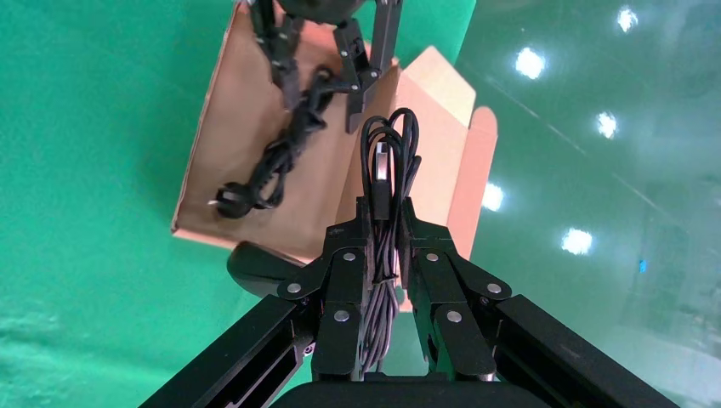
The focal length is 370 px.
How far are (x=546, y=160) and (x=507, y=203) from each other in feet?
0.40

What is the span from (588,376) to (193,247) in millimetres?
365

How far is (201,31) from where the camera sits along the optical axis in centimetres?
36.0

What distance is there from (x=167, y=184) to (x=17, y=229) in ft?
0.39

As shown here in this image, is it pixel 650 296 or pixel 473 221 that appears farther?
pixel 650 296

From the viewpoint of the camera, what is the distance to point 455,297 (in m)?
0.10

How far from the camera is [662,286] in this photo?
2.929ft

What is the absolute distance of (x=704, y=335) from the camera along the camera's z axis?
103.6 centimetres

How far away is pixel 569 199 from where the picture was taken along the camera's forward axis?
0.68 meters

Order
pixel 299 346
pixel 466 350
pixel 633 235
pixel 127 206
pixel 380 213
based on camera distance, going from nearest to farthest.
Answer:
pixel 466 350 → pixel 299 346 → pixel 380 213 → pixel 127 206 → pixel 633 235

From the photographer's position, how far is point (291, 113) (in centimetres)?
40.9

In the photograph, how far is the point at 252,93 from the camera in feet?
1.27

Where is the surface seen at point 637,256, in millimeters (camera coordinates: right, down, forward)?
(613, 108, 820)

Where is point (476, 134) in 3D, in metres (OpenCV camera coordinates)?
(0.167, -0.108, 0.544)

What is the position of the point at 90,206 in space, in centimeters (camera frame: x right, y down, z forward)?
(-24.1, -0.2, 32.5)

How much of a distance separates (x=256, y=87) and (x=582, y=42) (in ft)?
2.02

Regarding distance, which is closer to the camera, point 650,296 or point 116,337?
point 116,337

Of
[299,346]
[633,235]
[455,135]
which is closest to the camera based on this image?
[299,346]

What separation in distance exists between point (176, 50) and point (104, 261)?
207mm

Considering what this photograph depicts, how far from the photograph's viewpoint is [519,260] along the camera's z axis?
0.62 meters

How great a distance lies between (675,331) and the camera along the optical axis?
0.94 meters

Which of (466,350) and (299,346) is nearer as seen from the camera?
(466,350)

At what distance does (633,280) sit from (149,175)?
947mm
